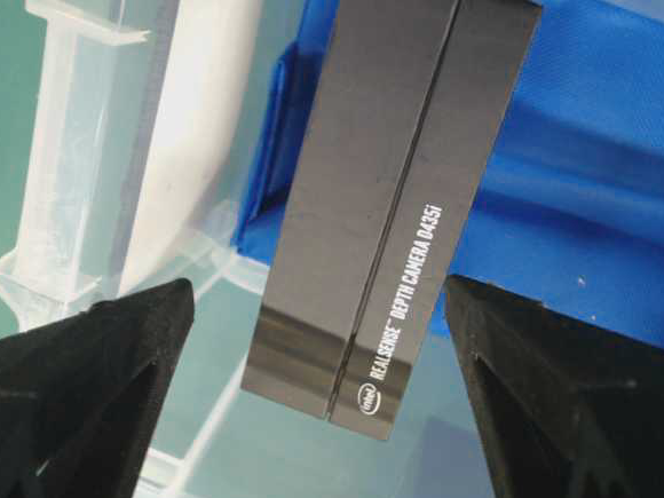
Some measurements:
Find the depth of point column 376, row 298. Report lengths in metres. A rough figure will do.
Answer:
0.23 metres
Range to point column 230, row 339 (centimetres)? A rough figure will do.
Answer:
36 centimetres
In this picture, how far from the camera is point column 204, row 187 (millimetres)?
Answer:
260 millimetres
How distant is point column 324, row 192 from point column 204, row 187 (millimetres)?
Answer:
60 millimetres
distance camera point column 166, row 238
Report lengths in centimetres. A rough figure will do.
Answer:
24 centimetres
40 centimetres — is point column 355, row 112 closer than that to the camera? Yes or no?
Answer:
Yes
